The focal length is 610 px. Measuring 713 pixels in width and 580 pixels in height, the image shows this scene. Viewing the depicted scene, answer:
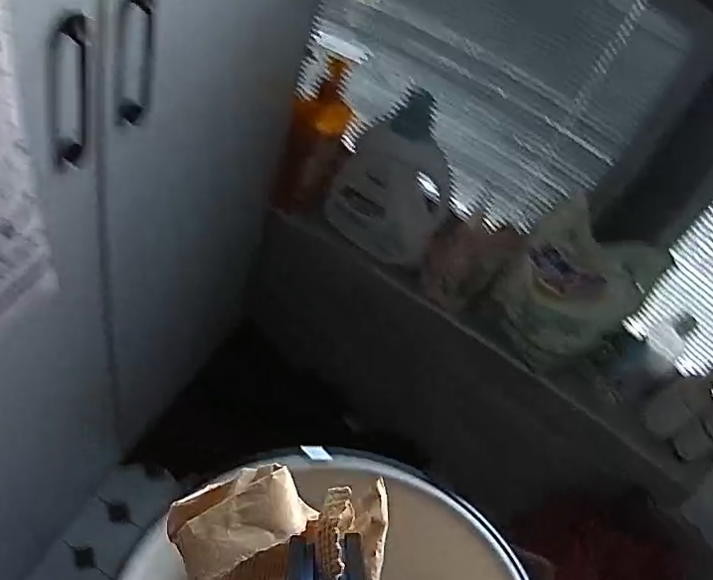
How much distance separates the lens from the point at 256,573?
0.122m

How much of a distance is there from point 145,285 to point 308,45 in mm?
333

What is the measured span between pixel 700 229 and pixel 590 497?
488 mm

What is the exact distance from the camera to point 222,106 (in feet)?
1.911

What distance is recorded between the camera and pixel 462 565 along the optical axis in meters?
0.342

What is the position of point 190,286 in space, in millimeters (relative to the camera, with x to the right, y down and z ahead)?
(-215, -9, 779)

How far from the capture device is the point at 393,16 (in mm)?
760

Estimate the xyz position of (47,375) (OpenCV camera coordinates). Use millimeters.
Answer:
(-302, 75, 542)

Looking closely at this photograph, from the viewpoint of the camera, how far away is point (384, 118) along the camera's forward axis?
2.592 ft

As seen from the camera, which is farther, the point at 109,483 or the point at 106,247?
the point at 109,483

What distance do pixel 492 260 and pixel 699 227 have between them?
294mm

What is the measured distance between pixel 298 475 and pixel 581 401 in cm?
63.2

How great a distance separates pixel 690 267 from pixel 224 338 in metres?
0.768

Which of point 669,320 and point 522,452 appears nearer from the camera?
point 669,320

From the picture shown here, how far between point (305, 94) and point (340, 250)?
230 millimetres

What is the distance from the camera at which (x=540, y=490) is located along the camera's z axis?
997 millimetres

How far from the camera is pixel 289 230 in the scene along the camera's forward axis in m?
0.901

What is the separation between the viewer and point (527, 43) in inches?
27.90

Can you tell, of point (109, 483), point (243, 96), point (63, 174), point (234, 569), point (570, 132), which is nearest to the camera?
point (234, 569)

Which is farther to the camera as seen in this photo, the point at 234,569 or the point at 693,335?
the point at 693,335

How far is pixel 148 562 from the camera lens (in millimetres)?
272

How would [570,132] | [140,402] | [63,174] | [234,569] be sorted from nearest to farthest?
1. [234,569]
2. [63,174]
3. [570,132]
4. [140,402]

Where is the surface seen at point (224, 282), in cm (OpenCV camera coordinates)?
(-19.5, -1.4, 89.4)
